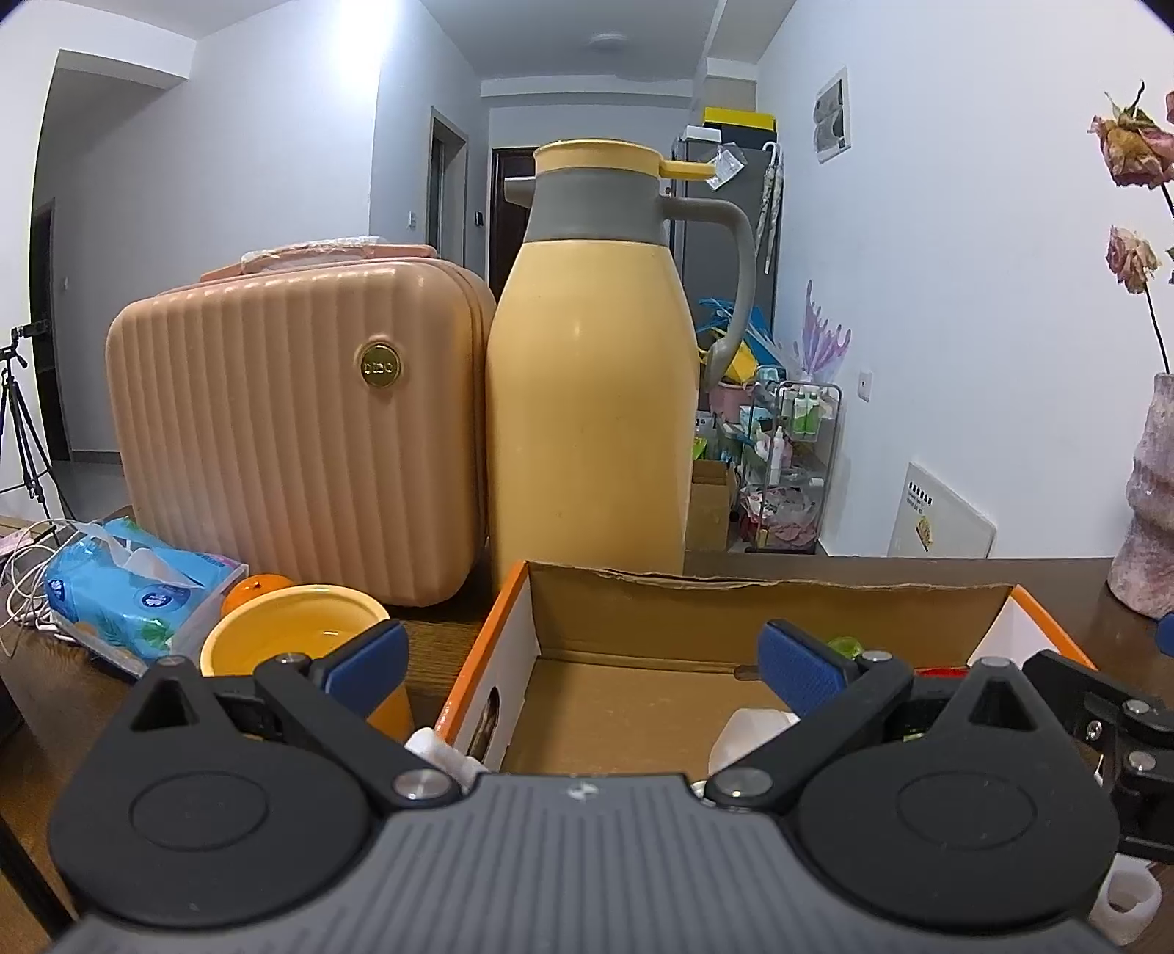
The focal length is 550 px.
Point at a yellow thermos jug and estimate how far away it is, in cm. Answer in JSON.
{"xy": [595, 368], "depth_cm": 29.8}
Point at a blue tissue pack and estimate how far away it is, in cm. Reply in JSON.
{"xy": [133, 588], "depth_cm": 24.6}
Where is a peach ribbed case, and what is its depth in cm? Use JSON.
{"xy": [294, 434], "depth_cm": 30.8}
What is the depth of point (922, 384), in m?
1.229
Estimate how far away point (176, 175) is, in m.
2.034
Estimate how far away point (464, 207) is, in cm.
356.8
